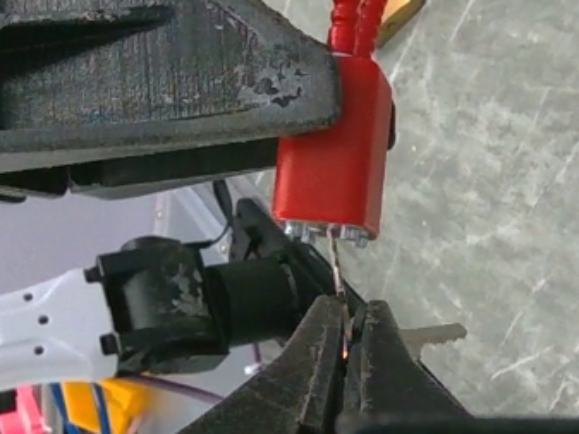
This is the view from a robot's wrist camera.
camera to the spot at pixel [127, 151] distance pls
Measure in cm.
14.0 centimetres
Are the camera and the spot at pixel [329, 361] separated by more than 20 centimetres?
no
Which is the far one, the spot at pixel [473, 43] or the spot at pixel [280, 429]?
the spot at pixel [473, 43]
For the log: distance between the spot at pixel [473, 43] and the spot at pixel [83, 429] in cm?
77.4 centimetres
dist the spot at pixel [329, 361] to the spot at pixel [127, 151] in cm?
5.9 centimetres
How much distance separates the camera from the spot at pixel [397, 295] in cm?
46.8 centimetres
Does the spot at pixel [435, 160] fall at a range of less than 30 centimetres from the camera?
no
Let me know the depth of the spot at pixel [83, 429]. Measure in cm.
97.4 centimetres
